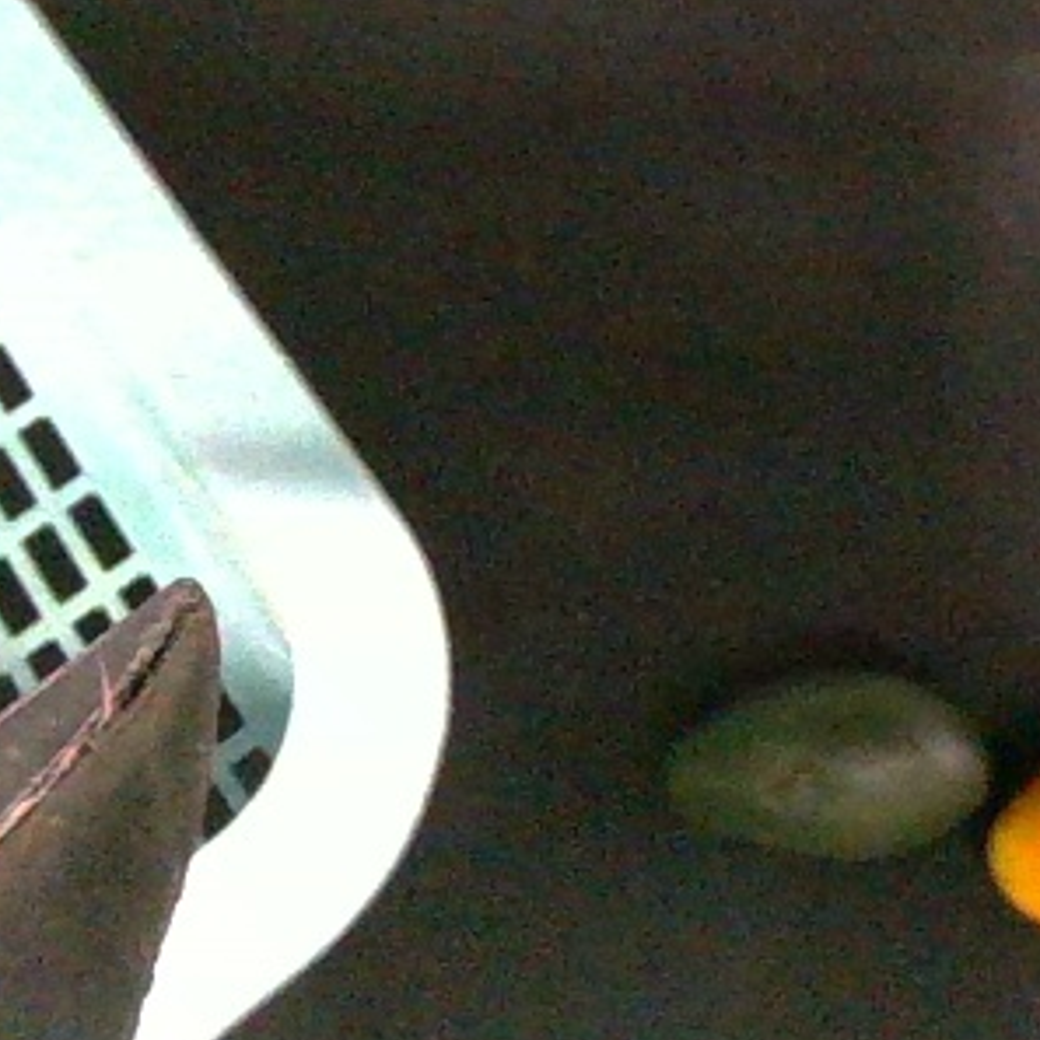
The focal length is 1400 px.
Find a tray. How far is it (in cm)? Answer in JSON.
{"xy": [982, 257], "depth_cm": 58.4}
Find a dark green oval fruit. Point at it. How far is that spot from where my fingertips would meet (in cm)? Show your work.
Where the fingertips would meet: pixel (786, 641), depth ~ 10.0 cm
Dark green oval fruit: pixel (828, 765), depth ~ 42.1 cm
Forward = object depth - fingertip depth = 42.1 - 10.0 = 32.1 cm
Right of the fingertips ~ 3.8 cm
Down from the fingertips ~ 10.9 cm
Distance = sqrt(forward**2 + right**2 + down**2) = sqrt(32.1**2 + 3.8**2 + 10.9**2) = 34.1 cm
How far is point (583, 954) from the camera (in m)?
0.429
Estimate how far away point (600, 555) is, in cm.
50.7
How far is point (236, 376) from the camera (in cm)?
17.6
